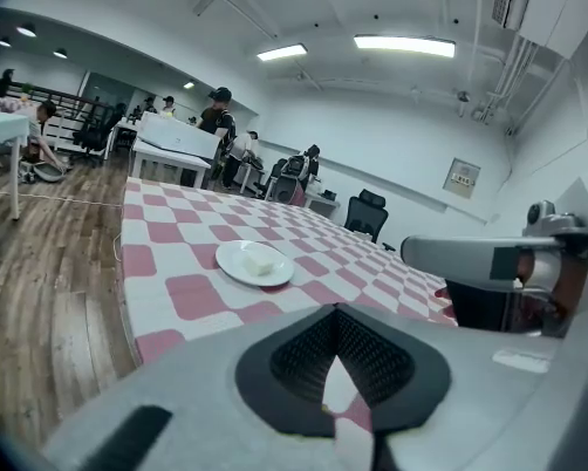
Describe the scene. A gripper is held over a table with a pink and white checked covering, where a white plate holds a small pale item. Behind it is a large white-walled room with a wood-look floor, desks, office chairs and several people. Bright rectangular lights hang on the ceiling.
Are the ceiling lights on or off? The ceiling lights are on.
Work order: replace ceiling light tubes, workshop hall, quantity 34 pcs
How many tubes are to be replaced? 34 pcs
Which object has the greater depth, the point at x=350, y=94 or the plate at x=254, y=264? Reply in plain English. The point at x=350, y=94 is further away.
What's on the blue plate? The plate is white; a small pale item is on it.
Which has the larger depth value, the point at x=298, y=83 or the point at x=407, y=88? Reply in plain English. The point at x=298, y=83 is the more distant one.
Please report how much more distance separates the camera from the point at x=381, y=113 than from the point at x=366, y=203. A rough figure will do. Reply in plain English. 0.6m, approximately.
